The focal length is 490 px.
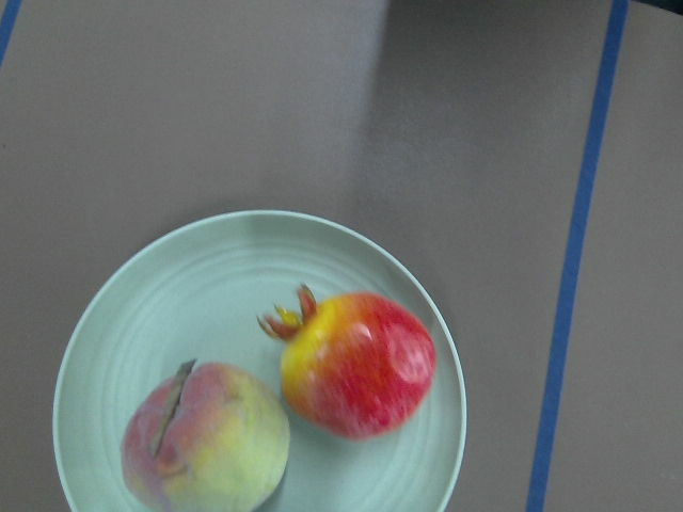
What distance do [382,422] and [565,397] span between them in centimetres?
13.1

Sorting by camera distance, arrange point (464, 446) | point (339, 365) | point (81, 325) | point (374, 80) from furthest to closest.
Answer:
point (374, 80) → point (464, 446) → point (81, 325) → point (339, 365)

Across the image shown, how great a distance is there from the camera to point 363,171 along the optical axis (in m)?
0.32

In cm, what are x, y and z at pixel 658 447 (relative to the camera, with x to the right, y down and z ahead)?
(19.3, 11.7, 29.7)

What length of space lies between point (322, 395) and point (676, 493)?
0.755 feet

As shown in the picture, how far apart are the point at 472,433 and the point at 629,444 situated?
0.10m

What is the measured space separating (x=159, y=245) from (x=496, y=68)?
242 mm

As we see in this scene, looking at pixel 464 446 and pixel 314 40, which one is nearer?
pixel 464 446

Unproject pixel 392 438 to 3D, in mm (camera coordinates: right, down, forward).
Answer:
(30, 110, 293)

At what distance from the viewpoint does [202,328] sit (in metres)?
0.30

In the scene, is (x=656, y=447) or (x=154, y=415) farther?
(x=656, y=447)

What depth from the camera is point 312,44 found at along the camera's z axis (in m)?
0.33

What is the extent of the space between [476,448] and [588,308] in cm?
11.1

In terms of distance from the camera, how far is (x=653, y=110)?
0.32 metres

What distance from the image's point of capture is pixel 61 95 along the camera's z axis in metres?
0.33

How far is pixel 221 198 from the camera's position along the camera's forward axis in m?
0.32

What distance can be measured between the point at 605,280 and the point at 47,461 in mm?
364

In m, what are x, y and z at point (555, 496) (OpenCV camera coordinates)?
(0.128, 0.146, 0.295)

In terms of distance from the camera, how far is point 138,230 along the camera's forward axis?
315 mm

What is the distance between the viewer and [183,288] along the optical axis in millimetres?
295

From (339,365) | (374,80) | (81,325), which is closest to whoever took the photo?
(339,365)

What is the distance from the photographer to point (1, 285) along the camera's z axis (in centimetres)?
31.3

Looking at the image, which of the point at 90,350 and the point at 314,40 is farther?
the point at 314,40
